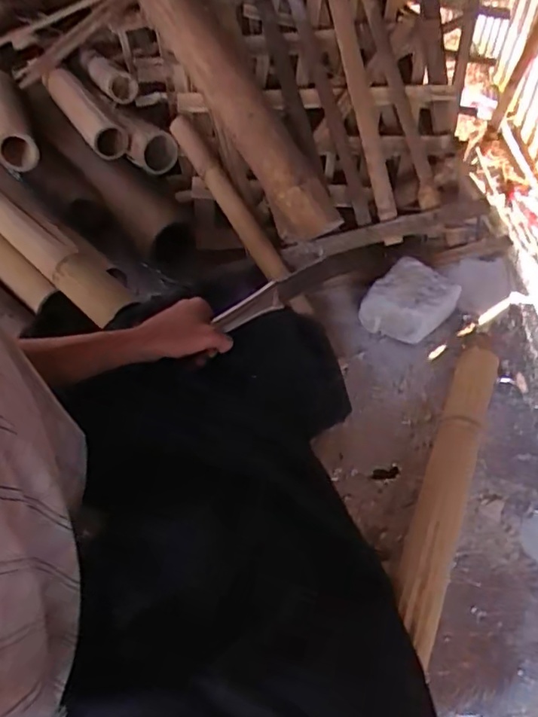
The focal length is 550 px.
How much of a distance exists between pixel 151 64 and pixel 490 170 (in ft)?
5.101

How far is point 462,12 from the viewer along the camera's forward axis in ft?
3.635

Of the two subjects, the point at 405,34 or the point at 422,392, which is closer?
the point at 422,392

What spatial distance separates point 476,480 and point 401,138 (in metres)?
0.626

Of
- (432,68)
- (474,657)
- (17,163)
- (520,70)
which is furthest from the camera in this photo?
(520,70)

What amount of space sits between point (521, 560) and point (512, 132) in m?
1.954

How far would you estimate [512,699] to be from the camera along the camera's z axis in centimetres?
65.8

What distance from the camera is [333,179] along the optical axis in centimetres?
103.9

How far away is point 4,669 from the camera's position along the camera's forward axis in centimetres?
27.7

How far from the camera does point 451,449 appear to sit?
2.446 ft

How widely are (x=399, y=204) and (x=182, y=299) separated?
1.633ft

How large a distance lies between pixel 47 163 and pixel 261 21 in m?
0.468

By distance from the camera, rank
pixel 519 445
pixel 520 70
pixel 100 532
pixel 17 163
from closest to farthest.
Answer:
pixel 100 532
pixel 519 445
pixel 17 163
pixel 520 70

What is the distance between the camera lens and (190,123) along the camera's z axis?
3.180 ft

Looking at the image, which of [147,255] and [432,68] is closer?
[147,255]

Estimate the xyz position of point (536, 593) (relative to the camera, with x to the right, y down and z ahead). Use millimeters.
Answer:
(353, 310, 727)

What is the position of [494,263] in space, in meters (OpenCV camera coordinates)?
(0.422, -0.177, 1.033)

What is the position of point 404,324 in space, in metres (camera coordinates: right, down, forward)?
(0.227, -0.056, 0.927)

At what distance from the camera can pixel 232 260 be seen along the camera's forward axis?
37.11 inches

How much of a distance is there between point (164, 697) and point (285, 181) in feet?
2.330

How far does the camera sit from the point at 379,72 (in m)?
1.008

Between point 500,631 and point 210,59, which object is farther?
point 210,59

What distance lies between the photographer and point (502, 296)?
100.3cm
